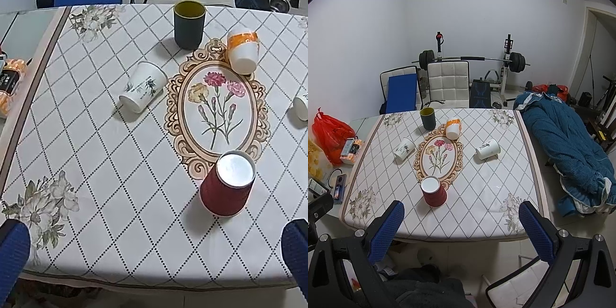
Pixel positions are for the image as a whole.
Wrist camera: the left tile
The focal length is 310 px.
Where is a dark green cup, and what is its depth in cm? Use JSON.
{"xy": [188, 23], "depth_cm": 65.5}
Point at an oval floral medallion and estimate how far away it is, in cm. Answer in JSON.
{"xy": [217, 111], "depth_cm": 63.5}
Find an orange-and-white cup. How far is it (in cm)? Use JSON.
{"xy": [243, 51], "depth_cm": 64.0}
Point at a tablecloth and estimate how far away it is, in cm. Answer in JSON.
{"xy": [101, 172], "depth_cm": 57.1}
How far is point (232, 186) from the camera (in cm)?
43.2
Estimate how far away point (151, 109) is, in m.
0.64
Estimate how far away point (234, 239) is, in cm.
49.4
